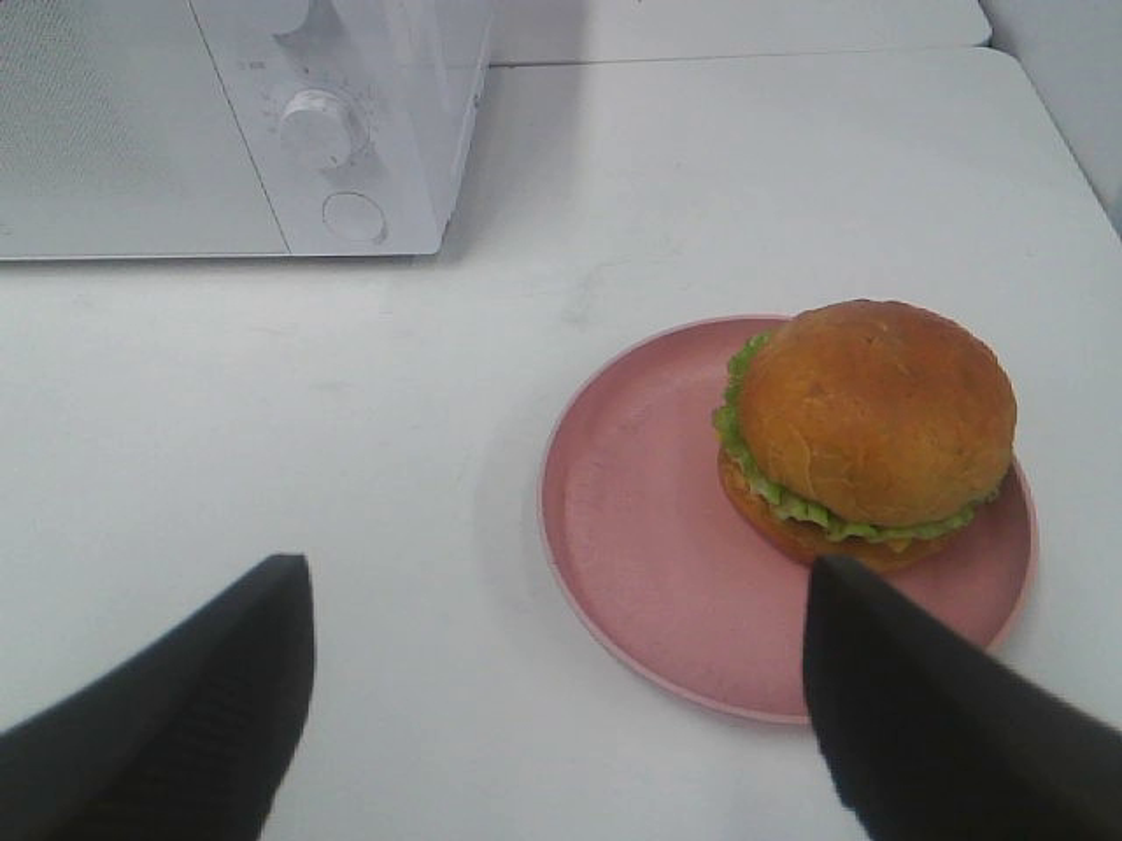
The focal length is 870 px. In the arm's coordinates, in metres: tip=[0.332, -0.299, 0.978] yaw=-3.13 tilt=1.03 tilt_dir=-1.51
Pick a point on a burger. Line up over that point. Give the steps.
Burger: at (872, 430)
Going straight down, the gripper lands: below the picture
Gap right in the picture ≈ 0.107 m
Gap up in the picture ≈ 0.135 m
Picture right, in the arm's axes = (cos(yaw), sin(yaw)) = (cos(-3.13), sin(-3.13)) = (-1.000, -0.012)
Picture up, in the arm's axes = (-sin(yaw), cos(yaw)) = (0.012, -1.000)
Move = gap right · picture right + gap up · picture up = 0.107 · (-1.000, -0.012) + 0.135 · (0.012, -1.000) = (-0.105, -0.136) m
New position = tip + move = (0.332, -0.299) + (-0.105, -0.136) = (0.227, -0.435) m
Distance to move = √((-0.105)² + (-0.136)²) = 0.172 m
Lined up before moving (within 0.02 m)? 0.172 ≥ 0.02, so no
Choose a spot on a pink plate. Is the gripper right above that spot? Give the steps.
Pink plate: at (642, 526)
Going straight down, the gripper lands: below the picture
Gap right in the picture ≈ 0.025 m
Gap up in the picture ≈ 0.149 m
Picture right, in the arm's axes = (cos(yaw), sin(yaw)) = (cos(-3.13), sin(-3.13)) = (-1.000, -0.012)
Picture up, in the arm's axes = (-sin(yaw), cos(yaw)) = (0.012, -1.000)
Move = gap right · picture right + gap up · picture up = 0.025 · (-1.000, -0.012) + 0.149 · (0.012, -1.000) = (-0.023, -0.149) m
New position = tip + move = (0.332, -0.299) + (-0.023, -0.149) = (0.309, -0.448) m
Distance to move = √((-0.023)² + (-0.149)²) = 0.151 m
Lined up (within 0.02 m)? 0.151 ≥ 0.02, so no
